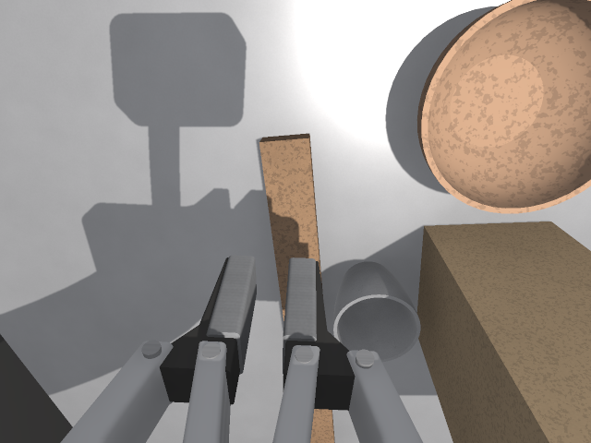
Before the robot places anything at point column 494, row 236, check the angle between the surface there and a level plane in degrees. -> 90
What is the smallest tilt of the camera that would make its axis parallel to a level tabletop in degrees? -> 65
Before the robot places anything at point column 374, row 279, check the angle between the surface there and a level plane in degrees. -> 83
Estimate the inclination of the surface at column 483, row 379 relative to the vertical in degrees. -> 0
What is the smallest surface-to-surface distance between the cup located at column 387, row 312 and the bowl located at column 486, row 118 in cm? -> 5.9
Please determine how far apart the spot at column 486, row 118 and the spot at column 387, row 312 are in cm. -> 13.0
